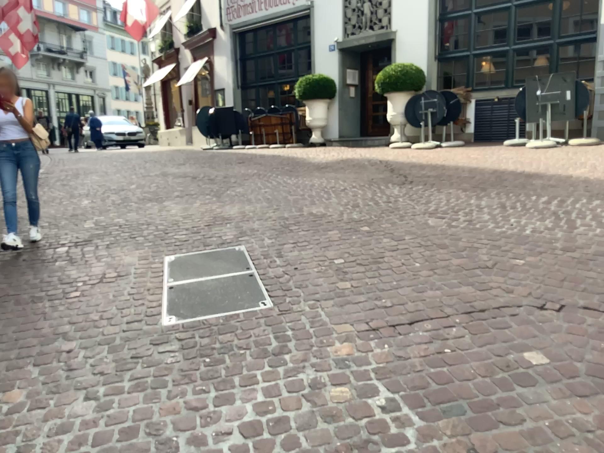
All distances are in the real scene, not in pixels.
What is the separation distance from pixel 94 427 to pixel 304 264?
198cm

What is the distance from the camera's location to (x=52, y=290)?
3.49 metres

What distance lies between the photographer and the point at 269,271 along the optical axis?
3633mm

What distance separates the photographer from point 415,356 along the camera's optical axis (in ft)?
7.86

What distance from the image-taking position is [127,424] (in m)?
2.03

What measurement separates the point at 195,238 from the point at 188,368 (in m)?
2.26

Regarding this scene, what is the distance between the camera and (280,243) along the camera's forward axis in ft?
14.1

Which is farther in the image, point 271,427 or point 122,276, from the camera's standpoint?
point 122,276

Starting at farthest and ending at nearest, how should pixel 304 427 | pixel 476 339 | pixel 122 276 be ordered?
pixel 122 276 > pixel 476 339 > pixel 304 427

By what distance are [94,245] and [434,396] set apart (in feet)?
11.2

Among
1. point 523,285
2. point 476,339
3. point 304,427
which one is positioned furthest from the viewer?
point 523,285

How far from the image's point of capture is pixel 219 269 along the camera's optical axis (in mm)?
3744

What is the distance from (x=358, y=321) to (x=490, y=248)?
1547 millimetres

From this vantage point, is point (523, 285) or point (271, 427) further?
point (523, 285)

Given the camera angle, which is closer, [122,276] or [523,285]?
[523,285]

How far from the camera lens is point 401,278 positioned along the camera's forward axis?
10.9 feet

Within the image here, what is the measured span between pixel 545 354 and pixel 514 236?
1823 millimetres

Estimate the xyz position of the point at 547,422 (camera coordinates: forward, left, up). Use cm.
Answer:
(190, -95, -74)

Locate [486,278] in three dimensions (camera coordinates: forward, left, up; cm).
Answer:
(323, -122, -33)

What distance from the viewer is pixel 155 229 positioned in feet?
16.1

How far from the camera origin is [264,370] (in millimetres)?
2357

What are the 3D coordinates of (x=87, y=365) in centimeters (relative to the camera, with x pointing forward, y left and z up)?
(249, 104, -69)

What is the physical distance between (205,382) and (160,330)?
2.12 feet
